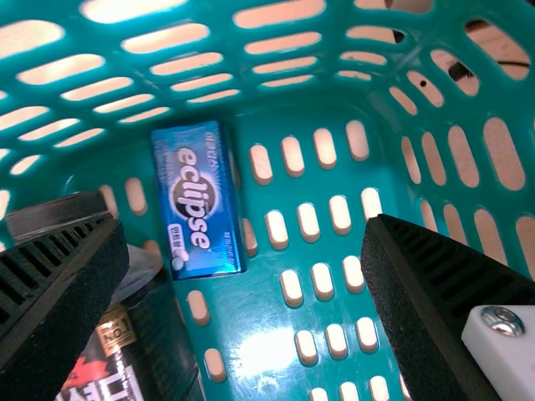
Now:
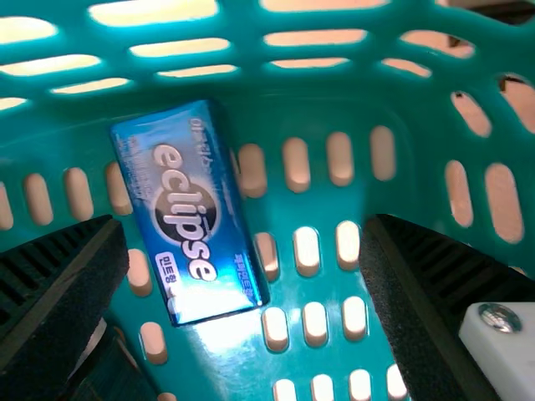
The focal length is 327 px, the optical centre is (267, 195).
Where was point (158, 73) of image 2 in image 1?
[187, 101]
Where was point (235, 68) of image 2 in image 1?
[237, 91]
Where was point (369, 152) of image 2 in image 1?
[347, 141]
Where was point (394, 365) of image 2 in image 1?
hidden
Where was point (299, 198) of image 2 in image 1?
[298, 181]
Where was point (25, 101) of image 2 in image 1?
[100, 130]
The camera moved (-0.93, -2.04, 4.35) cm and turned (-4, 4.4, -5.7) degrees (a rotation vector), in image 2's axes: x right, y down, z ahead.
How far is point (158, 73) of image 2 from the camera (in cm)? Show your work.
Match in image 1: (187, 101)
Lens distortion: small
Without the rotation = (187, 101) rotated by (4, -4.4, 5.7) degrees = (169, 64)
Shift in x = 169 - 158 = 11 px
Pixels from centre = 169 - 267 = -98 px
Depth = (focal length · move right - pixels from centre · move ahead) / shift = (327 · (-0.93) - (-98) · 4.35) / 11 = (-304.11 - (-426.3)) / 11 = 122.19 / 11 = 11.1 cm
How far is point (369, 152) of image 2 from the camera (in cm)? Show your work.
Match in image 1: (347, 141)
Lens distortion: small
Without the rotation = (347, 141) rotated by (4, -4.4, 5.7) degrees = (328, 125)
Shift in x = 328 - 369 = -41 px
Pixels from centre = 328 - 267 = 61 px
Depth = (focal length · move right - pixels from centre · move ahead) / shift = (327 · (-0.93) - 61 · 4.35) / (-41) = (-304.11 - 265.35) / (-41) = -569.46 / (-41) = 13.9 cm
